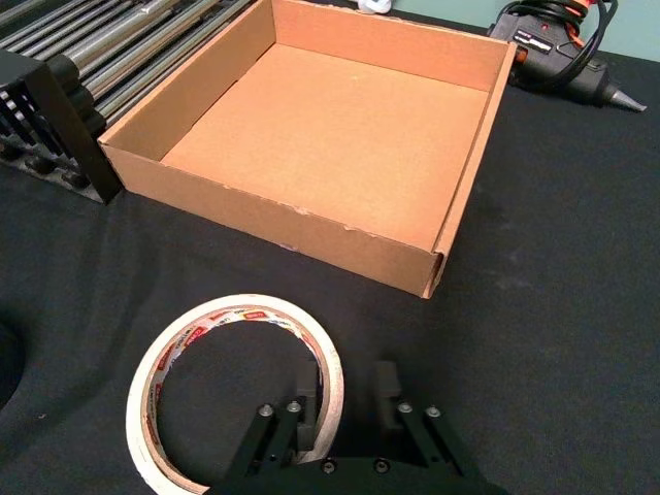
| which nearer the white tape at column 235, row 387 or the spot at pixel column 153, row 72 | the white tape at column 235, row 387 |
